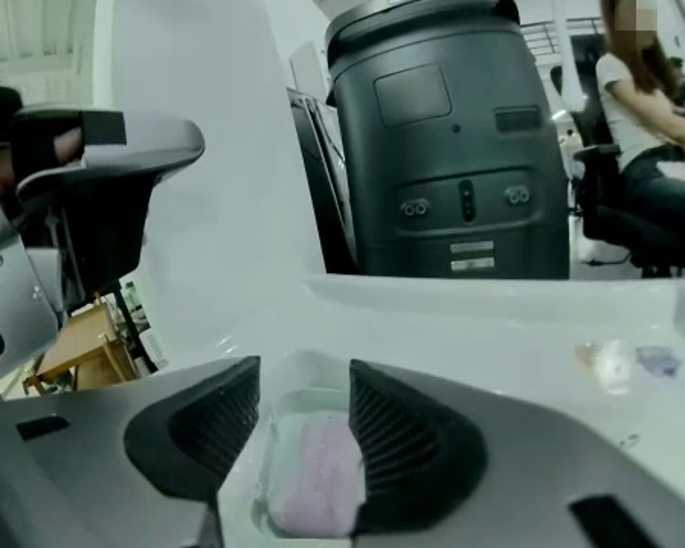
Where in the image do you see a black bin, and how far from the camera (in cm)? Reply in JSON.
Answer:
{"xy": [453, 141], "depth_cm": 42.8}

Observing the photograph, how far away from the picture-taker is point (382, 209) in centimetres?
53.6

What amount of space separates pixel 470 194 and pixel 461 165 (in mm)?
65

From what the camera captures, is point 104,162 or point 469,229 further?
point 469,229

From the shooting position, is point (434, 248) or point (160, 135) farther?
point (434, 248)

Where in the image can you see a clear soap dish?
(272, 419)

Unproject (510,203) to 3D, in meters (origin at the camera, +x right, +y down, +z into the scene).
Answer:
(0.373, -0.143, 0.449)

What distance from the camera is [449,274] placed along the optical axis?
0.56 meters

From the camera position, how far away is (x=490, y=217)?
1.553 feet

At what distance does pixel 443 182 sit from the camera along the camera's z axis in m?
0.47

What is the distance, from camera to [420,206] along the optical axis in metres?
0.51

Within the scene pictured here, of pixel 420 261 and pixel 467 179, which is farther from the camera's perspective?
pixel 420 261

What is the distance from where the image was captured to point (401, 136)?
45.3cm

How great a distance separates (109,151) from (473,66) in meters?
0.61

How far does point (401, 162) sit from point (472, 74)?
249mm

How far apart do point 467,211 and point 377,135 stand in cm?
26.2

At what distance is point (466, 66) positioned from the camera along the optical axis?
352 mm

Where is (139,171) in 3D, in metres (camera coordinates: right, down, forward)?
(-0.098, -0.049, 0.079)

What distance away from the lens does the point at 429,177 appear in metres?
0.47
